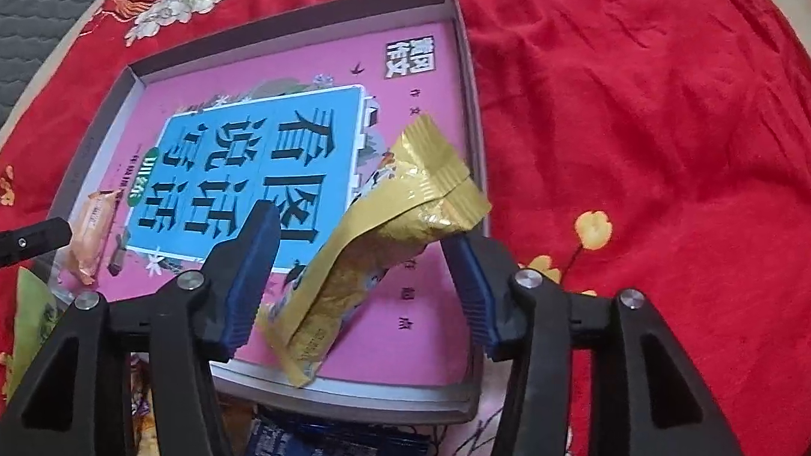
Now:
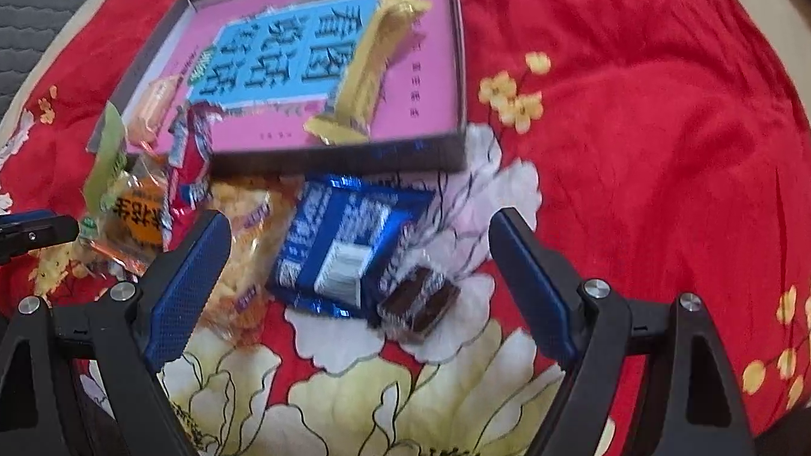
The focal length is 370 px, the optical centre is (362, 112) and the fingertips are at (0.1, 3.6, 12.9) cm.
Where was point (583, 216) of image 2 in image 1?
out of view
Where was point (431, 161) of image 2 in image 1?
[423, 419]
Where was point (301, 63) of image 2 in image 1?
[252, 205]
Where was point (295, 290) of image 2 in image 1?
out of view
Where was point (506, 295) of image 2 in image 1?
out of view
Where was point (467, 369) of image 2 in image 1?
out of view
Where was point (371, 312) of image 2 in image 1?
out of view
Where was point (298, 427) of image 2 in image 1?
out of view
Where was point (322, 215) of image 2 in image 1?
out of view
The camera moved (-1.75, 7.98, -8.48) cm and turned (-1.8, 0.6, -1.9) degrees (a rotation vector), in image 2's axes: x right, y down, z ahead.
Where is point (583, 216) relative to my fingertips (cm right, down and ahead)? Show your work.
Same point in image 1: out of view, so can't triangulate
Depth by eye ~ 14.0 cm
Right of the camera ~ 10.0 cm
Down from the camera ~ 4.7 cm
From the fingertips = (right, down, depth) - fingertips = (10.0, 4.7, 14.0) - (0.1, 3.6, 12.9) = (9.9, 1.1, 1.1) cm
Between the fingers? no
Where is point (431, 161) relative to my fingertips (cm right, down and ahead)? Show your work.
Same point in image 1: (423, 419)
Lens distortion: too large to triangulate
Depth by eye ~ 18.6 cm
Right of the camera = (x - centre x) * depth / focal length = (431 - 362) * 18.6 / 370 = 3.5 cm
Down from the camera = (y - centre y) * depth / focal length = (161 - 112) * 18.6 / 370 = 2.5 cm
From the fingertips = (right, down, depth) - fingertips = (3.5, 2.5, 18.6) - (0.1, 3.6, 12.9) = (3.4, -1.1, 5.7) cm
Between the fingers? no
